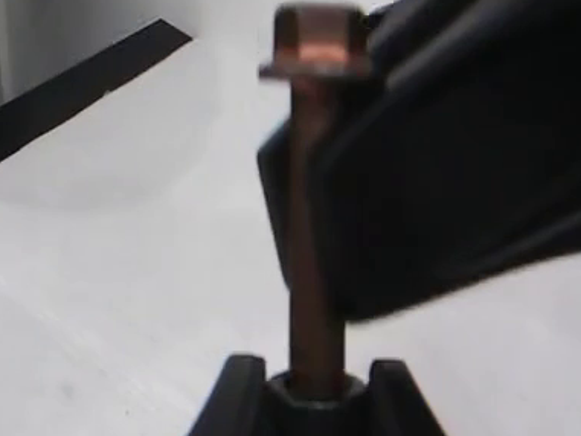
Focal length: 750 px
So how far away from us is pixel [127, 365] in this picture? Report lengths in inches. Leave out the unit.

17.0

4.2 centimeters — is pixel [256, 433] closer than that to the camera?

No.

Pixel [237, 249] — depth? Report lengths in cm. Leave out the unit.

52.6

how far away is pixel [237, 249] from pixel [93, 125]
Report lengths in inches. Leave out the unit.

6.9

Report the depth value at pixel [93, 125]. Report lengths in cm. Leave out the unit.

60.9

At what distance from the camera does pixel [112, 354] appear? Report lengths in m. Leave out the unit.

0.436

